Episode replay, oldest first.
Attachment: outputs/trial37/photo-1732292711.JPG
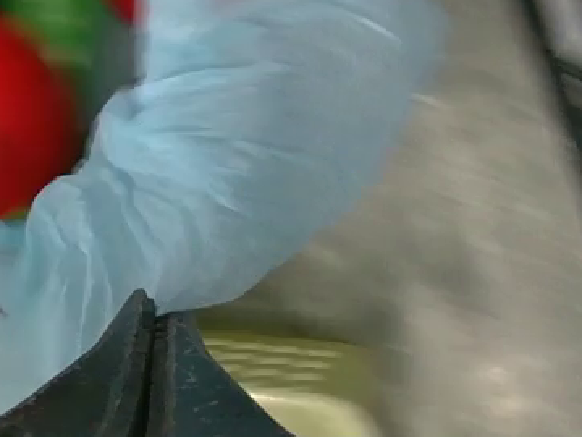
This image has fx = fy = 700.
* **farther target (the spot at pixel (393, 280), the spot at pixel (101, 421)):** the spot at pixel (393, 280)
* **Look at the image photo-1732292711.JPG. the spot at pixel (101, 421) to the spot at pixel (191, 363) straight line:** 1 in
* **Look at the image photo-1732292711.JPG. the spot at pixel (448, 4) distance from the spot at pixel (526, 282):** 4 in
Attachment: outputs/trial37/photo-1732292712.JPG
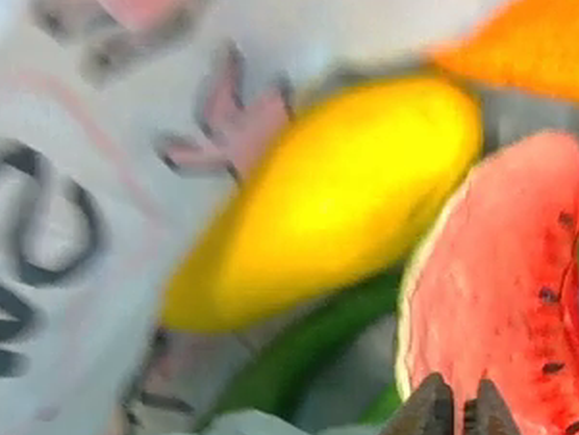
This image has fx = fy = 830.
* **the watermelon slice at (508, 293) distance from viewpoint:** 8 in
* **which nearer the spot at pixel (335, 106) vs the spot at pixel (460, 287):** the spot at pixel (460, 287)
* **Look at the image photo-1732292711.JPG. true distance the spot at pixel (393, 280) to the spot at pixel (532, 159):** 3 in
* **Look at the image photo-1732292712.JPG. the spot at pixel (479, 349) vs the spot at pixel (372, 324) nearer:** the spot at pixel (479, 349)
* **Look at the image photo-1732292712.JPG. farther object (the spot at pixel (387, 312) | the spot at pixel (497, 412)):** the spot at pixel (387, 312)
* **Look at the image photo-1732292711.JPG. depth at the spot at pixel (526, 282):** 11 in
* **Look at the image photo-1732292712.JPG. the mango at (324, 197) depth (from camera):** 10 in
